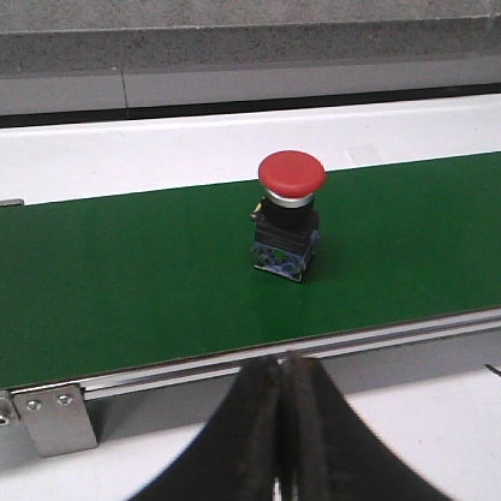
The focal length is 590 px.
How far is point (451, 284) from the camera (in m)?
0.373
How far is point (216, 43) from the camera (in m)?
0.555
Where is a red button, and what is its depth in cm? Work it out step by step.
Position in the image: (291, 173)
Endpoints: (258, 170), (326, 178)
Apparent span = √((326 − 258)² + (178 − 170)²) = 68 px
Real span ≈ 3.7 cm
Distance from the camera = focal length × real span ÷ apparent span = 590 × 3.7 ÷ 68 = 32.1 cm
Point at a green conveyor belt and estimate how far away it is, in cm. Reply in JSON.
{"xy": [58, 291], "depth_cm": 35.4}
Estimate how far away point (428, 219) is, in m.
0.417
